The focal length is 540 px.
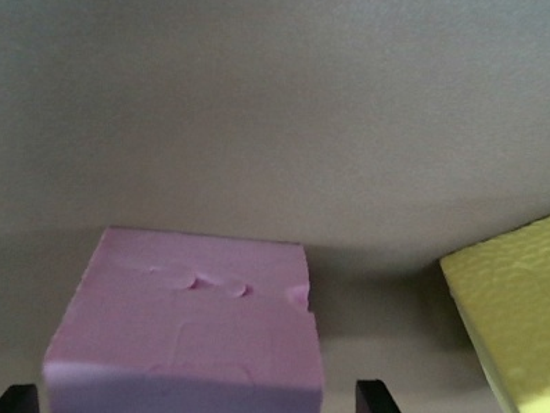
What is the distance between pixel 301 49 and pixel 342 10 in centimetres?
1.4

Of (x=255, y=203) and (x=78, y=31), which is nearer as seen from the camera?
(x=78, y=31)

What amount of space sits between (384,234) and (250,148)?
0.164 ft

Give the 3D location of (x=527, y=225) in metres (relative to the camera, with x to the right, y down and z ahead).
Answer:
(0.076, 0.006, 0.168)

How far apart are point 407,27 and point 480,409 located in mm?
143

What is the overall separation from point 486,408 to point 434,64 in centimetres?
13.2

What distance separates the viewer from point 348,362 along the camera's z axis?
0.192 meters

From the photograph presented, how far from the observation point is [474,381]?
19.7 centimetres

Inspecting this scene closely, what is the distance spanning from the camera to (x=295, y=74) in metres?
0.143

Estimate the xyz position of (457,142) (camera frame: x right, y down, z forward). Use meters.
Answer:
(0.051, -0.018, 0.154)

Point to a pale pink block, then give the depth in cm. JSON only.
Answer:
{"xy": [191, 359], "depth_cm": 12.2}

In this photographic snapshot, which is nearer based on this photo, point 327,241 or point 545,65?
point 545,65

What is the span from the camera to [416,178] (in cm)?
15.9

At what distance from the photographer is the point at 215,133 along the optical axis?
0.150 m

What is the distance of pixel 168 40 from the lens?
13.8cm

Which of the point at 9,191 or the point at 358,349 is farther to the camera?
the point at 358,349

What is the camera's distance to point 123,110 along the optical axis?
14.6 centimetres

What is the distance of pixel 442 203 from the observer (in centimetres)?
16.3
